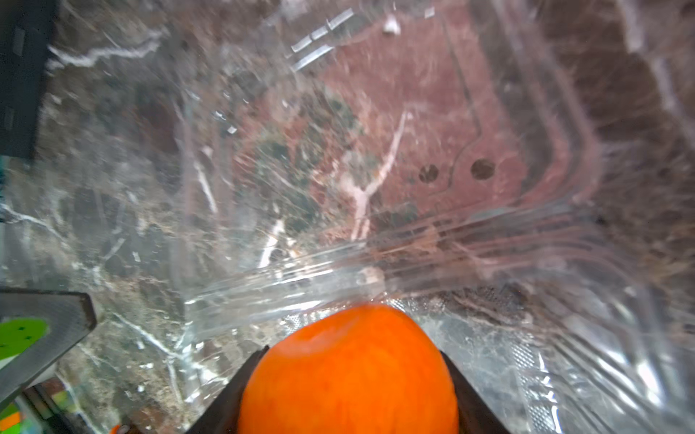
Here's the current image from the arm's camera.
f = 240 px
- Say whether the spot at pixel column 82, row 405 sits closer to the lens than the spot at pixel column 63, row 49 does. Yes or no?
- No.
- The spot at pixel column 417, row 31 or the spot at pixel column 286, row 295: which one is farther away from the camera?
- The spot at pixel column 286, row 295 is deeper.
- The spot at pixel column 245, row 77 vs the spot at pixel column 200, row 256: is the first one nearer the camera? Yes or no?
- Yes.
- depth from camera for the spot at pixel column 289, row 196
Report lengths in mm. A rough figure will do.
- Its depth is about 154 millimetres.
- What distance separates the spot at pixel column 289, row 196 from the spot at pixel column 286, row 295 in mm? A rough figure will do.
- Just about 61 millimetres.
